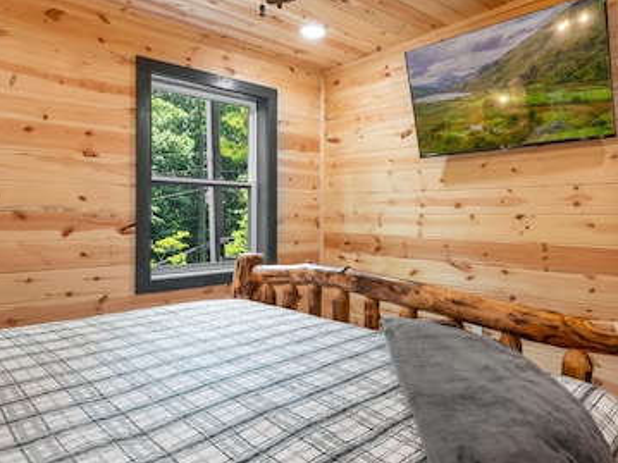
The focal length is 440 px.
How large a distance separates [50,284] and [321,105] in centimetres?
223

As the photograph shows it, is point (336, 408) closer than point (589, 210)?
Yes

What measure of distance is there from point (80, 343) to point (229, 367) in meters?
0.60

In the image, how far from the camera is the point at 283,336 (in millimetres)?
1608

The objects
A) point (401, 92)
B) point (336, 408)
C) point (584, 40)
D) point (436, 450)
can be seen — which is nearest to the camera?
point (436, 450)

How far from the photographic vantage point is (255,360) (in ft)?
4.51

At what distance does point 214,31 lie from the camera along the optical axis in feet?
9.76

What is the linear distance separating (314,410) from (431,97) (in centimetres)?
221

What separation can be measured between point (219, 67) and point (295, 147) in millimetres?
803

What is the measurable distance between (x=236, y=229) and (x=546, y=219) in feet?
7.24

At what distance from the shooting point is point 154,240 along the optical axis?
10.2 feet

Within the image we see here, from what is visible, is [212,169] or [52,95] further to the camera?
[212,169]

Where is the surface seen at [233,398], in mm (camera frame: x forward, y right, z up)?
(1114, -168, -395)

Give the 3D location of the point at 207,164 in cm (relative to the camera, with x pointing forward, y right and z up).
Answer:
(334, -70, 50)

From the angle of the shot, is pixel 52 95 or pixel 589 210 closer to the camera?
pixel 589 210

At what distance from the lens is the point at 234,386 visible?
1.19m

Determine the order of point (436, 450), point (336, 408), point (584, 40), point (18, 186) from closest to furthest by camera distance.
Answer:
point (436, 450) → point (336, 408) → point (584, 40) → point (18, 186)

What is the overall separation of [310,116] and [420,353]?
2.75m

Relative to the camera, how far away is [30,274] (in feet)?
8.44

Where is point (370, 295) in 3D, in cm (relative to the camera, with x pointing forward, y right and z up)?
(172, 26, -24)

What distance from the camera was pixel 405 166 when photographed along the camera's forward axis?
3051 mm

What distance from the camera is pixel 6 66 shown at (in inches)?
97.4

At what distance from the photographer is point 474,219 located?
2.64 m
